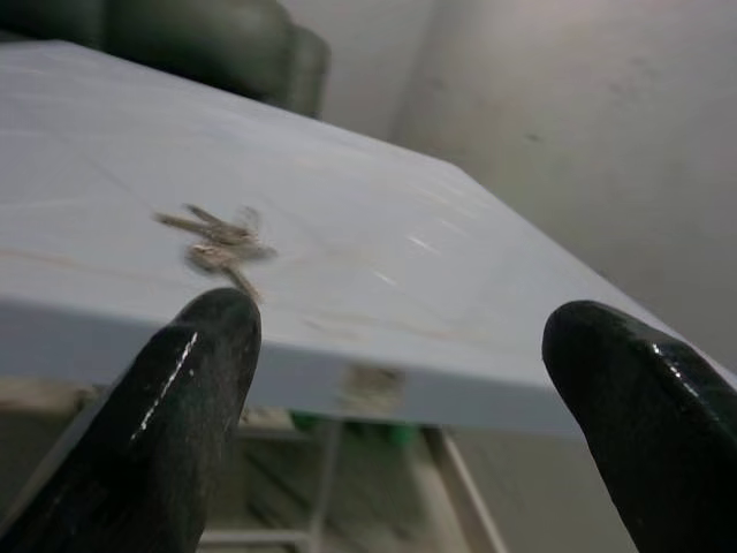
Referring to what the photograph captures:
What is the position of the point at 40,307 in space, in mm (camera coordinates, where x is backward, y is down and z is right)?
(-202, 12, -147)

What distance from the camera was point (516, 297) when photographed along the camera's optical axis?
0.384 m

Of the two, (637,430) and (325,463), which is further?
(325,463)

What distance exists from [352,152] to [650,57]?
58.7 centimetres

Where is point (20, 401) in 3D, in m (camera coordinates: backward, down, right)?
(-0.882, 0.232, -0.680)

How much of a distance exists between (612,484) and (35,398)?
1102mm

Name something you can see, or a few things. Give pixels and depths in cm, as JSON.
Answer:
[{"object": "keys", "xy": [220, 239], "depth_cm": 28.1}]

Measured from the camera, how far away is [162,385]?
6.3cm

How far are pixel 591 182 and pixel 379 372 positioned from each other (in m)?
0.796

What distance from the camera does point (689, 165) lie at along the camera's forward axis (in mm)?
768

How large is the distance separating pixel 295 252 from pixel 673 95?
2.661 feet

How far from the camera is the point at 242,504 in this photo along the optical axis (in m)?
0.857

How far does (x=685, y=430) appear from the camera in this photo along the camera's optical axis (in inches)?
2.48

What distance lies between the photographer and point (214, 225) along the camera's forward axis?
296mm

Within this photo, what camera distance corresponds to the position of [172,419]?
0.061m

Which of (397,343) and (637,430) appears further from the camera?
(397,343)

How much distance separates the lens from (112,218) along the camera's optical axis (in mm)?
261

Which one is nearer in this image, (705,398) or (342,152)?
(705,398)
